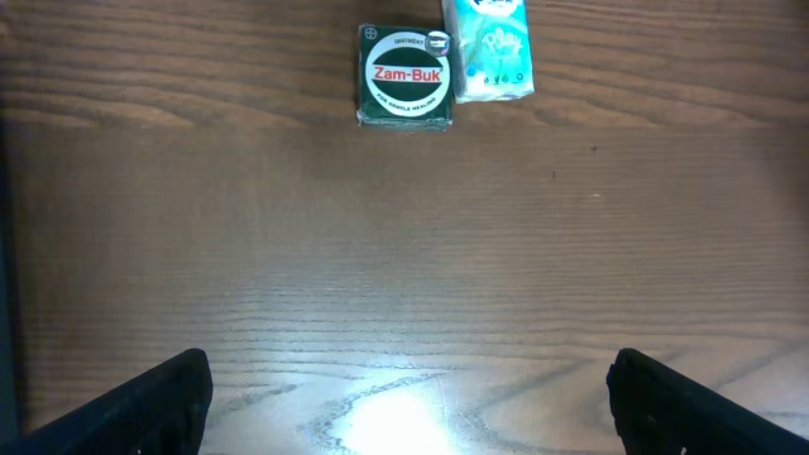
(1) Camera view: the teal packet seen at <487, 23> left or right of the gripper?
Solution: Right.
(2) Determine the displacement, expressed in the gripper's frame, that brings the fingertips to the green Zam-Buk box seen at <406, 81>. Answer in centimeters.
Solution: Left 0.1cm, up 4.0cm, forward 21.4cm.
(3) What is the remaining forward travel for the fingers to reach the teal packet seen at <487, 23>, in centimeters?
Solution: Approx. 22.8cm.
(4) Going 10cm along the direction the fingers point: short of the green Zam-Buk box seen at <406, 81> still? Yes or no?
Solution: Yes.
